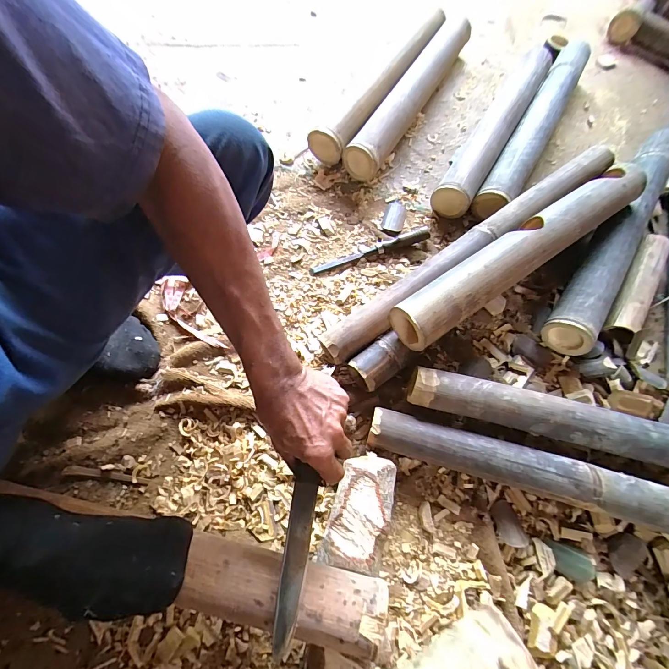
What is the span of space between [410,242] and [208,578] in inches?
23.42

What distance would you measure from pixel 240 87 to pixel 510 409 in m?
0.921

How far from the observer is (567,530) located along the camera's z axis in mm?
465

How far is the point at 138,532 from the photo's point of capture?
359 millimetres

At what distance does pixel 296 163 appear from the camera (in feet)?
2.365

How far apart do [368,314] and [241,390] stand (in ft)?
0.772

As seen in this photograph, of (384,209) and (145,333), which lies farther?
(384,209)

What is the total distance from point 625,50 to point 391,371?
1215mm

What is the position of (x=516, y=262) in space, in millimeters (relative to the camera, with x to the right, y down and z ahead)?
(271, -107, 501)

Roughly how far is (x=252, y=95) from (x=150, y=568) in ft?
3.172

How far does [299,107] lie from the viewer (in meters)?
0.808

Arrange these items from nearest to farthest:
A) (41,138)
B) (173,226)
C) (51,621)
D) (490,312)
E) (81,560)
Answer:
(41,138), (173,226), (81,560), (51,621), (490,312)

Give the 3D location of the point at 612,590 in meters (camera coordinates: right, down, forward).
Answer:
(0.361, 0.333, 0.437)

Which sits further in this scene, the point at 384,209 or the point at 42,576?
the point at 384,209

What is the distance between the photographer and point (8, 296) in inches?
12.57

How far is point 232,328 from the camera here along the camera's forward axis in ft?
1.087

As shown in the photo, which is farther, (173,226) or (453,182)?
(453,182)

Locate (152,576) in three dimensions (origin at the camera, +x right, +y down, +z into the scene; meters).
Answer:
(-0.186, 0.247, 0.344)

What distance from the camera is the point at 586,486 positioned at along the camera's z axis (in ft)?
1.438

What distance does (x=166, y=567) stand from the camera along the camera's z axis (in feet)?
1.143

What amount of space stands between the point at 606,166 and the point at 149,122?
0.751m

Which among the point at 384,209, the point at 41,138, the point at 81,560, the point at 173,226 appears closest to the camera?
the point at 41,138

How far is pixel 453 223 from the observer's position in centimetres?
69.2
